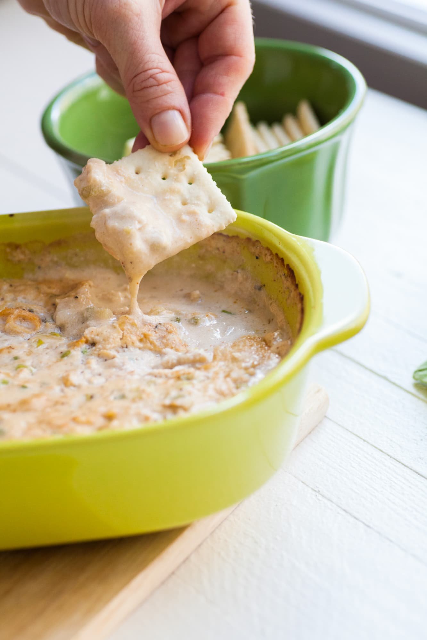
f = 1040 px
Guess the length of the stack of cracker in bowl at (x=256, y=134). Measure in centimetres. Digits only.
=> 13.8
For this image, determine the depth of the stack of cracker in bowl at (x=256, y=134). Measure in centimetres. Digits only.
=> 73.2
